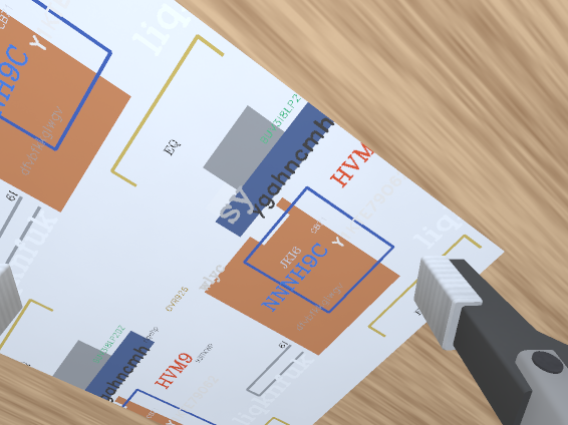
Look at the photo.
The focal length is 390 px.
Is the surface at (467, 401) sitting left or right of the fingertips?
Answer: right
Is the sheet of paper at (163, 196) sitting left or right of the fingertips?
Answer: left
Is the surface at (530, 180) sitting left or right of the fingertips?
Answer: right
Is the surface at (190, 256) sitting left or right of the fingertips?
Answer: left
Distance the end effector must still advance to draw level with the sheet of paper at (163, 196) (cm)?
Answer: 8.1
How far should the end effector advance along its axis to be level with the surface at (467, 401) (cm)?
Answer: 8.4
